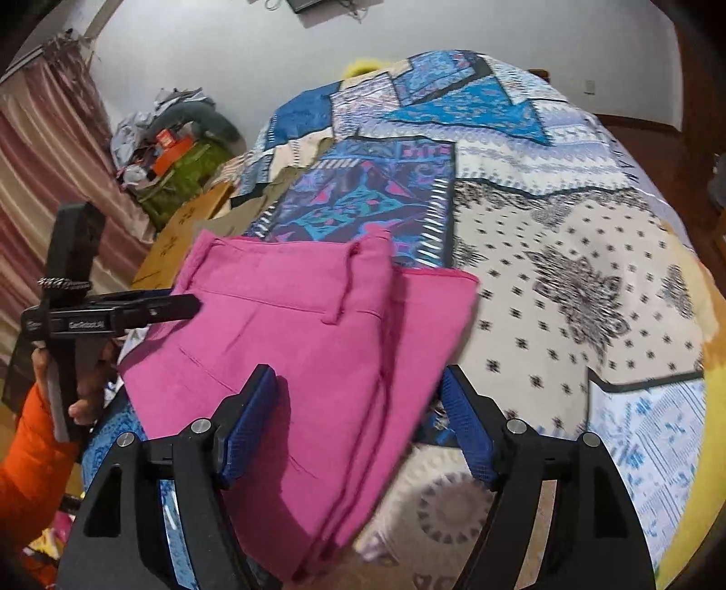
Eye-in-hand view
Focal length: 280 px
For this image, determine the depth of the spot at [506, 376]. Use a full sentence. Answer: In camera coordinates, the spot at [506, 376] has a depth of 0.113 m.
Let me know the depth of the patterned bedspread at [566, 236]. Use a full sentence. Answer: Measured from the camera, the patterned bedspread at [566, 236] is 0.201 m away.
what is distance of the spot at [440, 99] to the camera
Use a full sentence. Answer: The z-distance from the camera to the spot at [440, 99] is 0.445 m.
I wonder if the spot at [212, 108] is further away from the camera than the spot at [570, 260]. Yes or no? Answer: yes
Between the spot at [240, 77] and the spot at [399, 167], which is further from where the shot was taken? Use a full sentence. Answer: For the spot at [399, 167] versus the spot at [240, 77], the deeper object is the spot at [240, 77].
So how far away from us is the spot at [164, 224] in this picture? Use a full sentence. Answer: The estimated depth of the spot at [164, 224] from the camera is 1.517 m.
